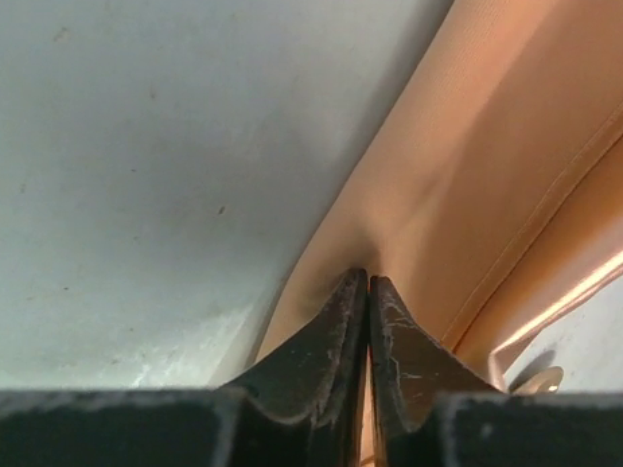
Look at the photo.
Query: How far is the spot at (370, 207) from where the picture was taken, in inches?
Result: 5.3 in
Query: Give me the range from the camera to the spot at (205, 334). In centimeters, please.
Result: 13.3 cm
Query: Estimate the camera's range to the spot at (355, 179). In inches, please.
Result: 5.1 in
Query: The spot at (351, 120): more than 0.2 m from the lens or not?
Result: No
